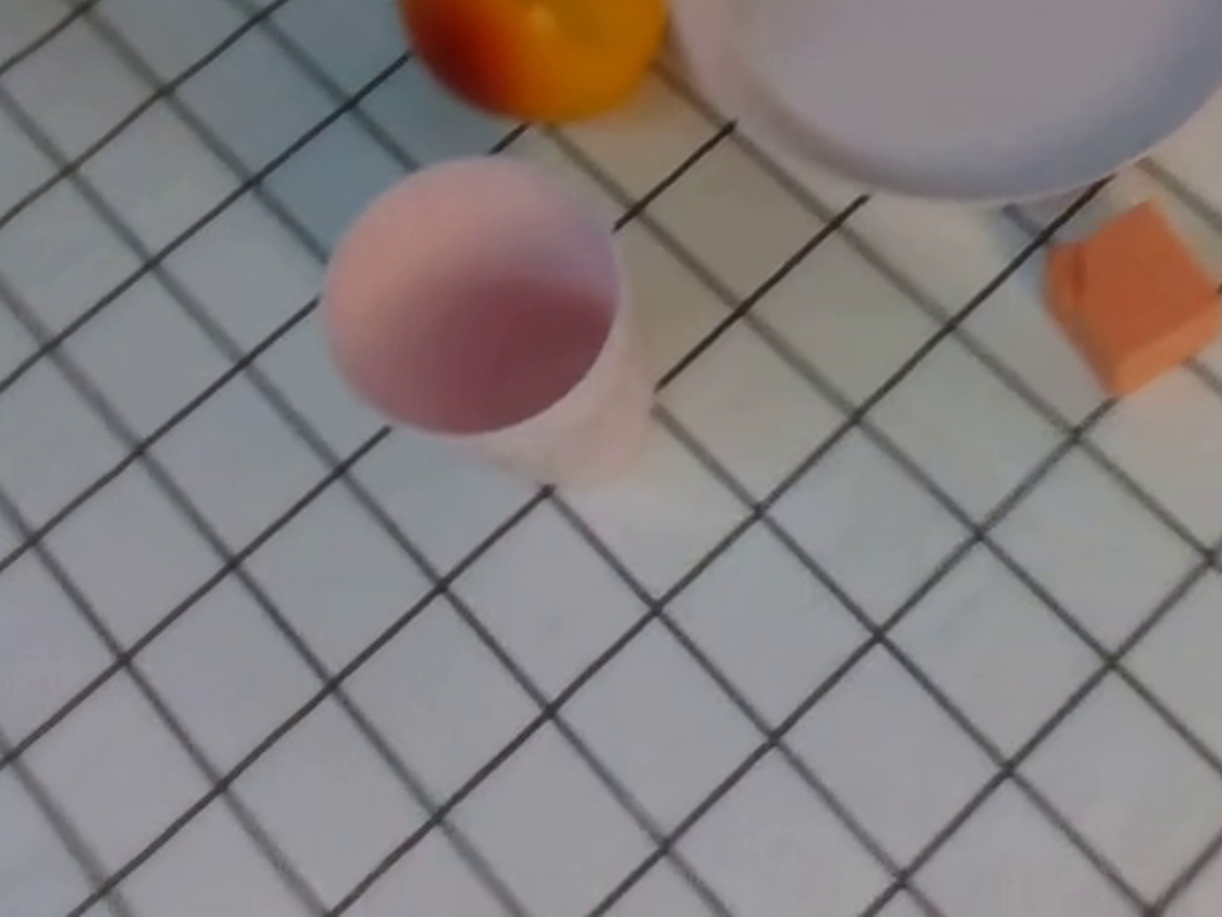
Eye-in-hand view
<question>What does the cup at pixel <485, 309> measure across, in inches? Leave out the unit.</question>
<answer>3.1</answer>
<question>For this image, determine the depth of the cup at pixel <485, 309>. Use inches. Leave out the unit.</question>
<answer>17.4</answer>
